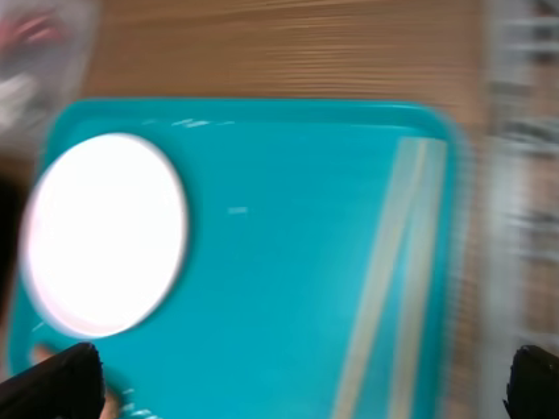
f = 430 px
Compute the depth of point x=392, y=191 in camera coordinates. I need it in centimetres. 32.1 centimetres.
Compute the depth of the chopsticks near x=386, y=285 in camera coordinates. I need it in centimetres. 31.3 centimetres.
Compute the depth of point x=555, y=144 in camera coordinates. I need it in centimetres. 27.1 centimetres.
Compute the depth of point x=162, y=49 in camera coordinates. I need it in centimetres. 43.3 centimetres.
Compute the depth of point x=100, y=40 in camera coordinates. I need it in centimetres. 46.9 centimetres.
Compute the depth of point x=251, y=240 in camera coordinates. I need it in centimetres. 36.4 centimetres.
